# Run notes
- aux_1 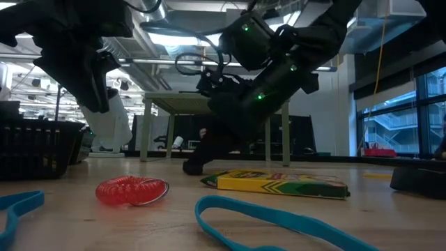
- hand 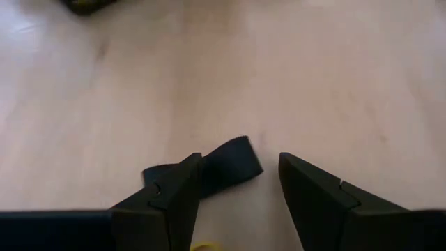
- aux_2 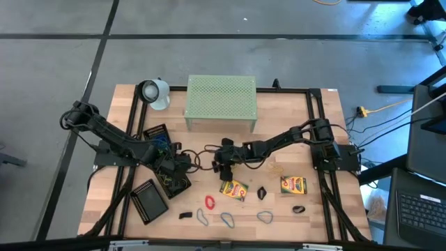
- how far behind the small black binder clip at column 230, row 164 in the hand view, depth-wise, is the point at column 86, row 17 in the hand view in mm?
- 53 mm.
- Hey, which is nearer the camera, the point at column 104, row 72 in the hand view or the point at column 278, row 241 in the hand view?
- The point at column 278, row 241 in the hand view.
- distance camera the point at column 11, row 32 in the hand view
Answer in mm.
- 159 mm.
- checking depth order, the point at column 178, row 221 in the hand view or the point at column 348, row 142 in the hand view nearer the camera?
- The point at column 178, row 221 in the hand view.
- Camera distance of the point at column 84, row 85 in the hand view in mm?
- 140 mm.
